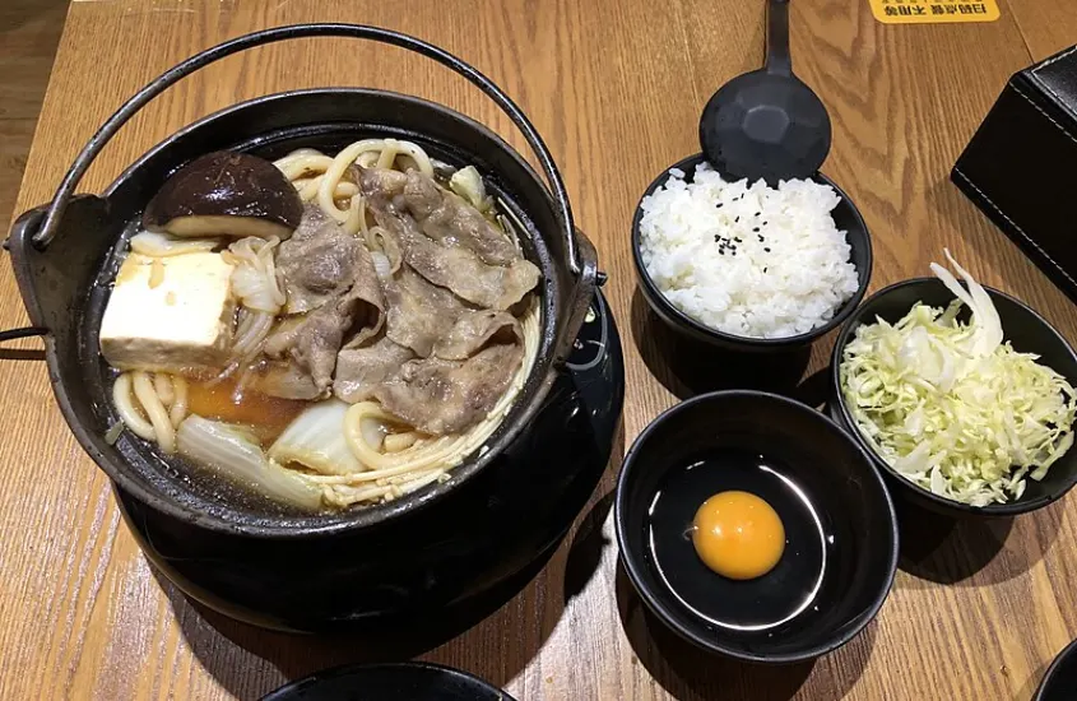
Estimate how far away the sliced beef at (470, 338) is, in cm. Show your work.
Opposite edges: (430, 354), (518, 323)
Actual span ≈ 3.7 cm
Apparent span = √((518 − 430)² + (354 − 323)²) = 93 px
Focal length ≈ 840 px
Distance from the camera = focal length × actual span ÷ apparent span = 840 × 3.7 ÷ 93 = 33.4 cm
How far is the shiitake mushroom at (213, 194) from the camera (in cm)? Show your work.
Opposite edges: (146, 206), (304, 206)
Actual span ≈ 6.3 cm
Apparent span = 304 − 146 = 158 px
Distance from the camera = focal length × actual span ÷ apparent span = 840 × 6.3 ÷ 158 = 33.5 cm
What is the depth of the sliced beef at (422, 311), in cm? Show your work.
Opposite edges: (383, 285), (452, 327)
Actual span ≈ 3.3 cm
Apparent span = √((452 − 383)² + (327 − 285)²) = 81 px
Distance from the camera = focal length × actual span ÷ apparent span = 840 × 3.3 ÷ 81 = 34.2 cm
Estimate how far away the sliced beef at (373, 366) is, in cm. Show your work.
Opposite edges: (335, 395), (392, 340)
Actual span ≈ 3.0 cm
Apparent span = √((392 − 335)² + (395 − 340)²) = 79 px
Distance from the camera = focal length × actual span ÷ apparent span = 840 × 3.0 ÷ 79 = 31.9 cm
